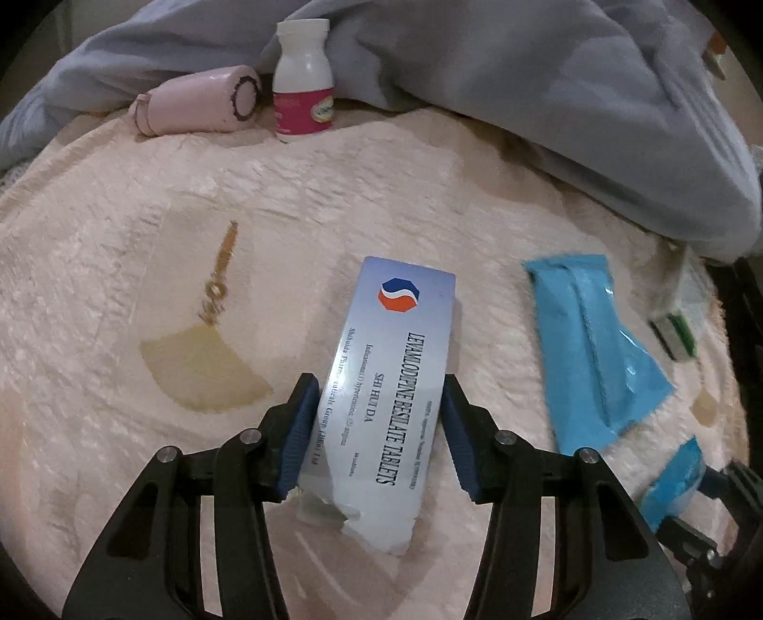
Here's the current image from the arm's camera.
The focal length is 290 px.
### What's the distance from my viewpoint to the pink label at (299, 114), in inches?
About 7.3 inches.

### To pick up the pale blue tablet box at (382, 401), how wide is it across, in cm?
About 4.4 centimetres.

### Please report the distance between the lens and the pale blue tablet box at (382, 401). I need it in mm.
About 106 millimetres.

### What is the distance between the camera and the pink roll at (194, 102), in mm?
About 169 millimetres.

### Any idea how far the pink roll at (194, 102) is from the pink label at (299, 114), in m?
About 0.104 metres.

